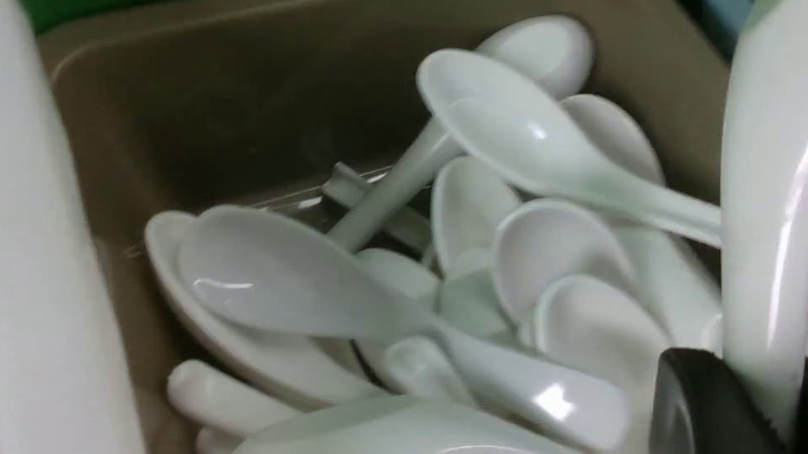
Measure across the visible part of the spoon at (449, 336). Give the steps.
True span ~ 12.5 cm
Edge pixels: (183, 242), (623, 398)
Span in pixels = sqrt((623 - 183)**2 + (398 - 242)**2) = 467 px
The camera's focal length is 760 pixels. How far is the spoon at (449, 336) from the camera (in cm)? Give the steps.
Distance = focal length * true span / span in pixels = 760 * 12.5 / 467 = 20.3 cm
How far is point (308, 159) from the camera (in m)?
0.307
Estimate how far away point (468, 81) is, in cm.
24.2
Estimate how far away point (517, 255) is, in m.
0.207
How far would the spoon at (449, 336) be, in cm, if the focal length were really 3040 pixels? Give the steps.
Distance = focal length * true span / span in pixels = 3040 * 12.5 / 467 = 81.4 cm
